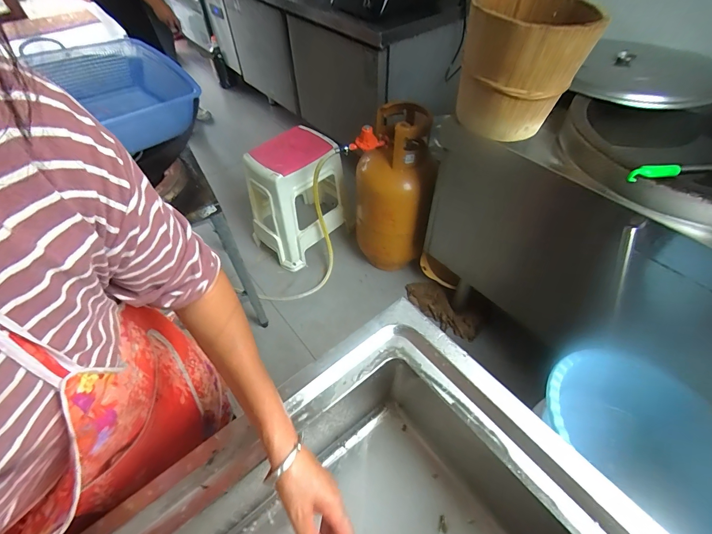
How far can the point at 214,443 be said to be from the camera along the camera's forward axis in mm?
433

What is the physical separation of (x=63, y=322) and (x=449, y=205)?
1.102 meters

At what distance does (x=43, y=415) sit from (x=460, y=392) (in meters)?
0.431

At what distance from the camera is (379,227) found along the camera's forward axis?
1377 millimetres

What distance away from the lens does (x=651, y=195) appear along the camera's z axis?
28.64 inches

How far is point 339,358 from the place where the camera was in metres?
0.493

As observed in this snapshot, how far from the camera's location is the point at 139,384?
1.450 feet

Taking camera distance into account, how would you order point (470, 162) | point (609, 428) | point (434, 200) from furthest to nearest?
point (434, 200) > point (470, 162) > point (609, 428)

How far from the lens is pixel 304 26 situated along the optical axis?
184.8cm

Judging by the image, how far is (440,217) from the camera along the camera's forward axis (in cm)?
122.3

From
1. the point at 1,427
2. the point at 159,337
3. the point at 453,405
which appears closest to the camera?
the point at 1,427

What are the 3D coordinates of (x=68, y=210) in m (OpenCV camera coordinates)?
(-0.181, -0.035, 0.217)

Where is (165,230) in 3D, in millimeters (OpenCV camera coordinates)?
(-176, -34, 319)

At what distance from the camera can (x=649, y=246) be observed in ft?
2.318

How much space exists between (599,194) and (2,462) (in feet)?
3.175

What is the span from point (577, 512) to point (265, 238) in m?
1.448

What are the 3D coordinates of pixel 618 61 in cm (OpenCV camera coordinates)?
(81.5, -63.8, 107.3)

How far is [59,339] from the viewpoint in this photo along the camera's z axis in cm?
23.0

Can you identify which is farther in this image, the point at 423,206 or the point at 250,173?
the point at 250,173

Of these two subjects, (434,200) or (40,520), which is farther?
(434,200)

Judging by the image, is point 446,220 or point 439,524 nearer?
point 439,524

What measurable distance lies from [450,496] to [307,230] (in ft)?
3.802

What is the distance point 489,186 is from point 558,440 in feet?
2.482
